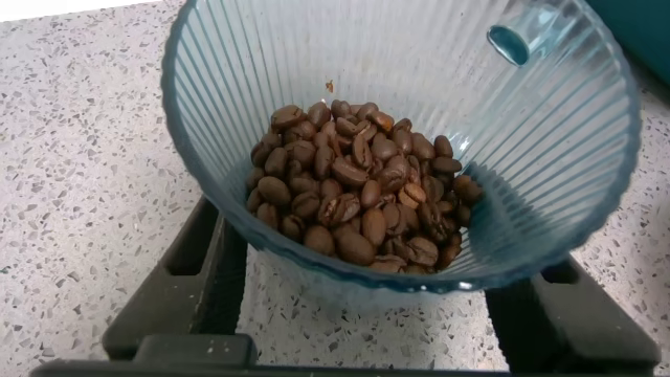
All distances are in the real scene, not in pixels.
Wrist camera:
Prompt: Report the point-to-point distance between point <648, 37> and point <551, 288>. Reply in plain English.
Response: distance from point <648, 37> to point <551, 288> is roughly 19.8 cm

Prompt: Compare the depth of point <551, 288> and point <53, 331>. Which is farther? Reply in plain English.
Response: Given point <551, 288> and point <53, 331>, the farther one from the lens is point <53, 331>.

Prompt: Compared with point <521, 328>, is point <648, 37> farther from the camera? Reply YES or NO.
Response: YES

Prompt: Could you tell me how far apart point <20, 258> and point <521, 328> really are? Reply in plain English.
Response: The direct distance between point <20, 258> and point <521, 328> works out to 19.1 cm.

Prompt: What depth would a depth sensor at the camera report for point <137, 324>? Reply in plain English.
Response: From where the picture was taken, point <137, 324> is about 6.6 cm away.

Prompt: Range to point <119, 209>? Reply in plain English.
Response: In camera coordinates, point <119, 209> has a depth of 15.6 cm.

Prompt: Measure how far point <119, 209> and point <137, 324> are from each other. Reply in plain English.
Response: The distance separating point <119, 209> and point <137, 324> is roughly 10.9 cm.

